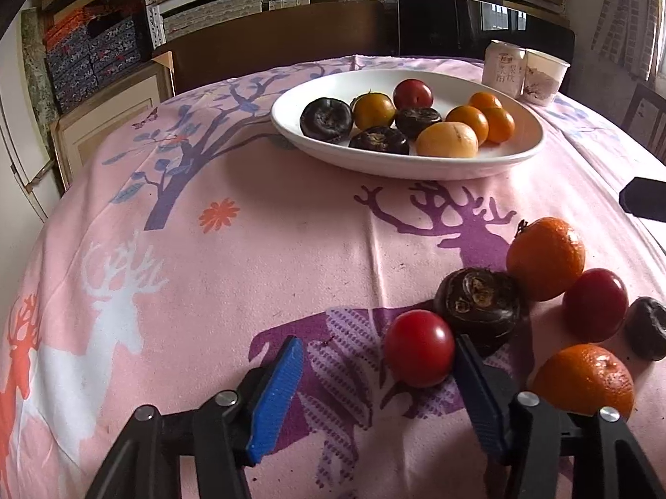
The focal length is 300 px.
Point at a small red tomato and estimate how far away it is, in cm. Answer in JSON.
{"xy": [418, 345], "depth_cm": 10.3}
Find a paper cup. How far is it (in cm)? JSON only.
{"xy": [544, 74], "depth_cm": 31.6}
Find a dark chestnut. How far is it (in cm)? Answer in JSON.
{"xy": [480, 301], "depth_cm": 12.1}
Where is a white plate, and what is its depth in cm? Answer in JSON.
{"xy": [451, 91], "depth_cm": 31.2}
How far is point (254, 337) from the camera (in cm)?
13.2
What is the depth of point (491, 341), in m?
0.118
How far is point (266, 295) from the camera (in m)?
0.147
